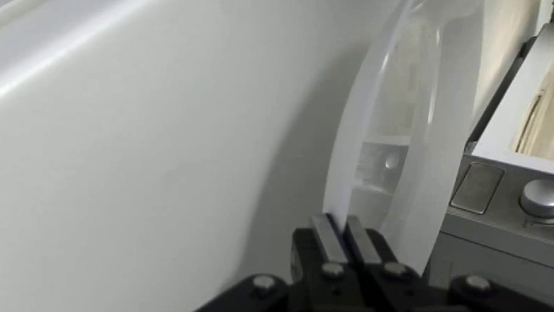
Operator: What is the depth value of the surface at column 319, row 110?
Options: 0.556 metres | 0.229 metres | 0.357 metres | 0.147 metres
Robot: 0.229 metres
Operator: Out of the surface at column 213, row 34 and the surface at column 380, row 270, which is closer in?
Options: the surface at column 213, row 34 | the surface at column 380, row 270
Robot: the surface at column 380, row 270
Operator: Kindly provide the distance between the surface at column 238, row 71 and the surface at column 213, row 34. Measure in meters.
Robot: 0.019 metres
